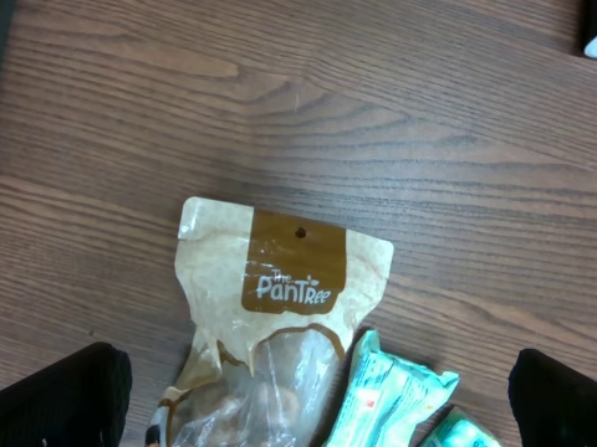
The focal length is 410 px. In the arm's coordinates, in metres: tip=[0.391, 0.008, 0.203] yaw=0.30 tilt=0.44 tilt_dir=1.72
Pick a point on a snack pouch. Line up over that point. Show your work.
Snack pouch: at (282, 273)
Spot straight below the gripper: (295, 273)
Error right in the picture ≈ -0.008 m
Error up in the picture ≈ 0.000 m
Picture right, in the arm's axes = (cos(yaw), sin(yaw)) = (cos(0.30), sin(0.30)) = (0.955, 0.296)
Picture up, in the arm's axes = (-sin(yaw), cos(yaw)) = (-0.296, 0.955)
Move = error right × picture right + error up × picture up = -0.008 × (0.955, 0.296) + 0.000 × (-0.296, 0.955) = (-0.008, -0.002) m
Target = tip + move = (0.391, 0.008) + (-0.008, -0.002) = (0.383, 0.006) m
Distance to move = √((-0.008)² + (-0.002)²) = 0.008 m
Lined up before moving (within 0.02 m)? 0.008 < 0.02, so yes
